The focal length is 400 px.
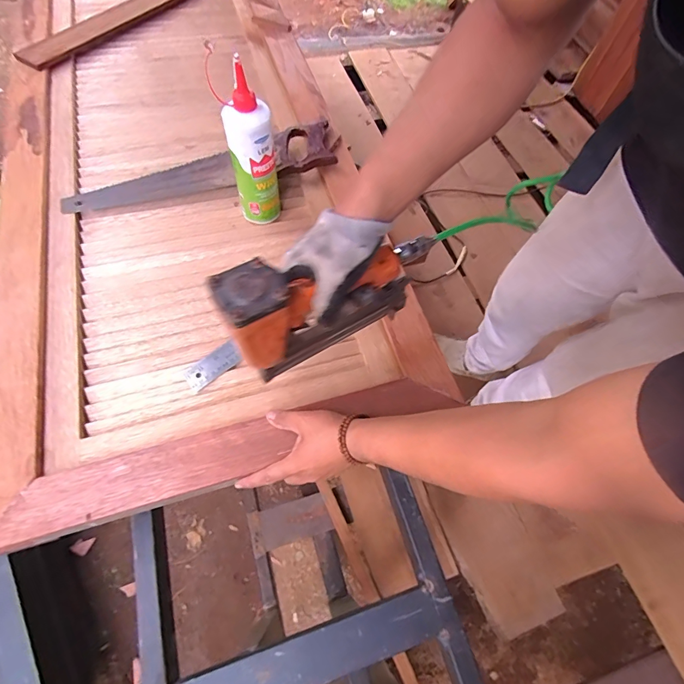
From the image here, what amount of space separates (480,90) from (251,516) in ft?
3.037

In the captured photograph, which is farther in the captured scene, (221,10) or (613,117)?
(221,10)

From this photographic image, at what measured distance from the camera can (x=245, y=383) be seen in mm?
556

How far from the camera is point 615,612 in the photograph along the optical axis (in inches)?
59.76

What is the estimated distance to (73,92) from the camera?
2.629 feet

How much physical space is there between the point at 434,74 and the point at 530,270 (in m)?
0.340

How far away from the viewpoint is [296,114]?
77.7cm

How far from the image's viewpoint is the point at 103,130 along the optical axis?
0.766 meters

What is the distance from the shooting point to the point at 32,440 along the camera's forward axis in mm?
473

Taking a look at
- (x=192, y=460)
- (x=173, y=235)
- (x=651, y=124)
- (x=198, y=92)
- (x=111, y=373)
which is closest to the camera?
(x=651, y=124)

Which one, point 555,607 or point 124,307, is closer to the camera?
point 124,307

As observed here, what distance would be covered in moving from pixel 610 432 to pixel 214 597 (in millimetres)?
1613

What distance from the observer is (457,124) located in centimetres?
35.9

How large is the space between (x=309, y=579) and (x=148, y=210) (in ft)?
4.626

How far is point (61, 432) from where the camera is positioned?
0.491m

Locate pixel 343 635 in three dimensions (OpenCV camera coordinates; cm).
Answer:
(0.2, 37.7, 50.9)

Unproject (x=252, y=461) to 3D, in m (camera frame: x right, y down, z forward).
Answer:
(-0.109, 0.146, 0.483)

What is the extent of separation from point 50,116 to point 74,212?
0.800 feet

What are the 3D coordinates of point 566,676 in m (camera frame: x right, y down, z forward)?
(0.800, 1.190, 1.410)

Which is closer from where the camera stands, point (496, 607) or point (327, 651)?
point (327, 651)

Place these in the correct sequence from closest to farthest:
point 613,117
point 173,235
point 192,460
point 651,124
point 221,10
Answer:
1. point 651,124
2. point 613,117
3. point 192,460
4. point 173,235
5. point 221,10

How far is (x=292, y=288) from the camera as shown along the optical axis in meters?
0.377

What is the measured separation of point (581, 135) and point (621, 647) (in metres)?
1.977
